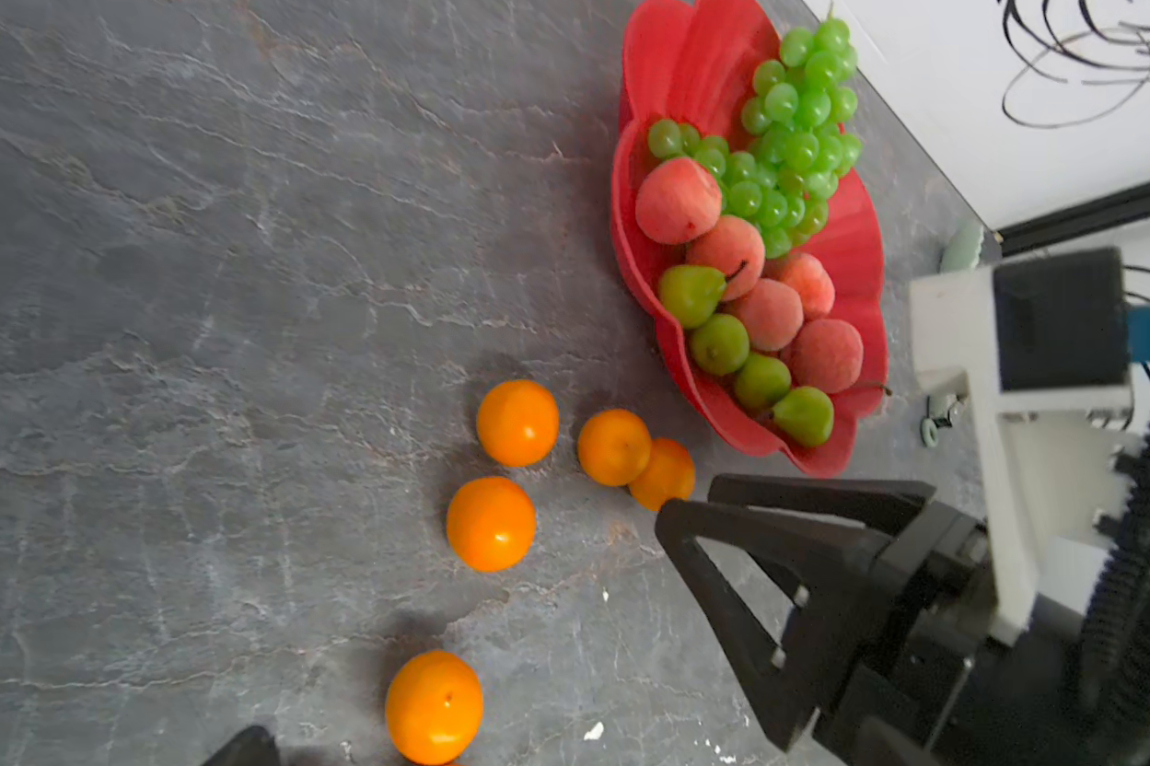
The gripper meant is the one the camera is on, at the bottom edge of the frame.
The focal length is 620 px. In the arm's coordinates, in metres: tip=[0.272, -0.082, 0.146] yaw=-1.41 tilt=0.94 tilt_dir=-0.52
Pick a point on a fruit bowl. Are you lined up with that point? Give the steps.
Fruit bowl: at (696, 48)
Going straight down, the gripper lands at: (289, 640)
Error right in the picture ~ 0.188 m
Error up in the picture ~ 0.285 m
Picture right, in the arm's axes = (cos(yaw), sin(yaw)) = (cos(-1.41), sin(-1.41)) = (0.160, -0.987)
Picture up, in the arm's axes = (-sin(yaw), cos(yaw)) = (0.987, 0.160)
Move = error right * picture right + error up * picture up = 0.188 * (0.160, -0.987) + 0.285 * (0.987, 0.160) = (0.311, -0.140) m
Goal = tip + move = (0.272, -0.082) + (0.311, -0.140) = (0.583, -0.222) m
Length of the move = sqrt(0.311**2 + (-0.140)**2) = 0.341 m
Lined up (within 0.02 m)? 0.341 >= 0.02, so no
